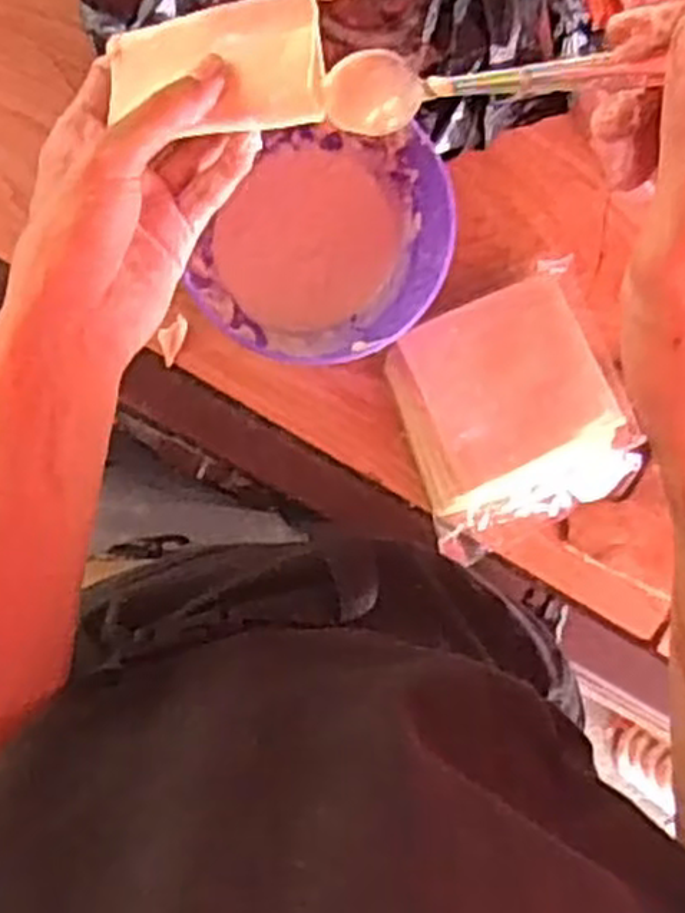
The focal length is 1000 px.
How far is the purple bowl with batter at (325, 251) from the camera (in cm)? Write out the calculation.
Edges: (193, 253), (454, 253)
True size ≈ 15.0 cm
Size in the image = 454 − 193 = 261 px
Depth = focal length × true size / size in the image = 1000 × 15.0 / 261 = 57.5 cm
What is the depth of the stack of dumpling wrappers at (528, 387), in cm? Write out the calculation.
Edges: (468, 302), (561, 518)
True size ≈ 14.1 cm
Size in the image = √((561 − 468)² + (518 − 302)²) = 235 px
Depth = focal length × true size / size in the image = 1000 × 14.1 / 235 = 60.0 cm
